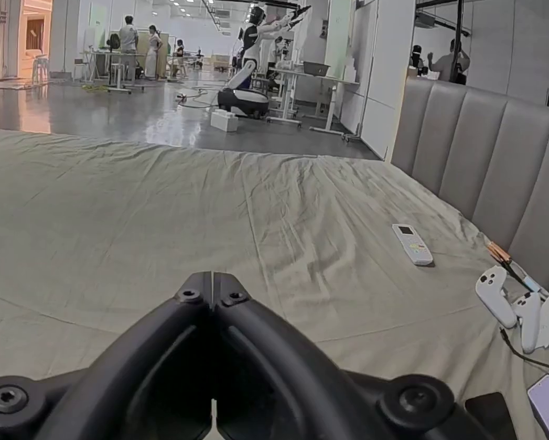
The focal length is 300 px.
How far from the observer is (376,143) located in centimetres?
302.9

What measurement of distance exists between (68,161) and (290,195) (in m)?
0.627

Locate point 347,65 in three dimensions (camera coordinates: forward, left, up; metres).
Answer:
(3.423, -1.010, 1.897)

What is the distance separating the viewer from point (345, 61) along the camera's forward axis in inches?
134.19

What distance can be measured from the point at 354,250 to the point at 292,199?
22.4 centimetres

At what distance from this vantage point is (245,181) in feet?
2.627

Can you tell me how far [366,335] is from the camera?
40.4 centimetres

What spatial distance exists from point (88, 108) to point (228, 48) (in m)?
4.055

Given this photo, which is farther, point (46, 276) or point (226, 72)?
point (226, 72)

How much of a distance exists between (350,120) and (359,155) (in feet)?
3.214

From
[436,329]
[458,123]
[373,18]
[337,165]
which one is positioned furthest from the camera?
[373,18]

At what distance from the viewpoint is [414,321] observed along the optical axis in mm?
435

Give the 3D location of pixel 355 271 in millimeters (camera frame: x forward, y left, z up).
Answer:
(529, -146, -94)

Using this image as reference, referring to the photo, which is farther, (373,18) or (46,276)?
(373,18)

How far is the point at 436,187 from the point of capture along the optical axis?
34.62 inches

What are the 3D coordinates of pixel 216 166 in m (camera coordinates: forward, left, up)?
(0.864, 0.172, 0.158)

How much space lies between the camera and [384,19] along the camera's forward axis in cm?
266.4

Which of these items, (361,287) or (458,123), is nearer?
(361,287)

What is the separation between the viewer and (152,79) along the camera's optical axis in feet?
18.998

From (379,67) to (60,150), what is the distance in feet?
10.504

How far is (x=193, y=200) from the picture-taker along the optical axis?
0.653 metres

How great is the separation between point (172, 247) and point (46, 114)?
151.47 inches

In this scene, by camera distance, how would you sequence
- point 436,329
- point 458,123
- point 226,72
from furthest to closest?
point 226,72, point 458,123, point 436,329
